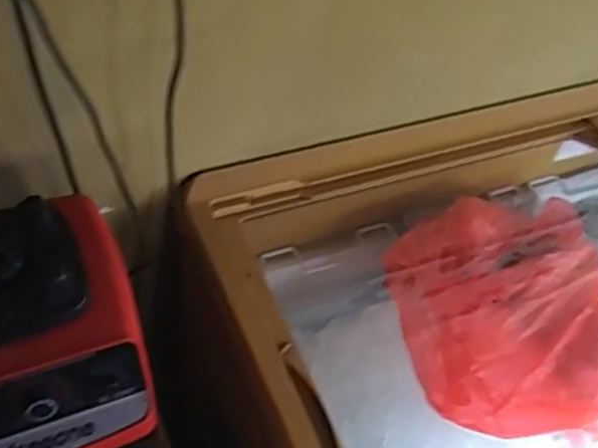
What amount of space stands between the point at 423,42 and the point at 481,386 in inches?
15.78

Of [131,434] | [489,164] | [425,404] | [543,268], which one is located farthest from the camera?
[489,164]

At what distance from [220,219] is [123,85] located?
0.663 ft

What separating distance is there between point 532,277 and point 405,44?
31.0 cm

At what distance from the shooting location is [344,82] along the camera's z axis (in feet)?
2.78

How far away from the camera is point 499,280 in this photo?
862 mm

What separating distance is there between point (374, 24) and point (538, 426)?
46.0 centimetres

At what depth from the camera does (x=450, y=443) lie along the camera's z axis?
75.3 cm

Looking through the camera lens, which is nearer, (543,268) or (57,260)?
(57,260)

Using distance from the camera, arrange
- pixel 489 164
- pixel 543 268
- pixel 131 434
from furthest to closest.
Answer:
pixel 489 164 > pixel 543 268 > pixel 131 434

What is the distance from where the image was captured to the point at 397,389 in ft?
2.63

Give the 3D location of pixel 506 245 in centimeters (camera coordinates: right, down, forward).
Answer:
(24.9, 2.7, 89.4)

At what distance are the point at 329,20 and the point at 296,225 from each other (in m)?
0.26

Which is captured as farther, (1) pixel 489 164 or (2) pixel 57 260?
(1) pixel 489 164

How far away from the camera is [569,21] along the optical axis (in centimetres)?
95.9

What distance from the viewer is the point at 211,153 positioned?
2.699 feet

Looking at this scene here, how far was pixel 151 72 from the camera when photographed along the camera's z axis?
28.83 inches

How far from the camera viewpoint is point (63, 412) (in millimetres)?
582

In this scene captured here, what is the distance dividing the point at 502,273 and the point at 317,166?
25.3 cm

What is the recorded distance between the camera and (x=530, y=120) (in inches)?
39.90

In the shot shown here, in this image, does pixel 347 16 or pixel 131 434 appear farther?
pixel 347 16

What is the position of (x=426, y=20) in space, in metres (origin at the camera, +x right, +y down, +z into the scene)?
(0.146, -0.234, 0.858)

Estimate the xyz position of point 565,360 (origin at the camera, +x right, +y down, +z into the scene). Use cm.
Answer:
(29.1, 14.9, 81.1)
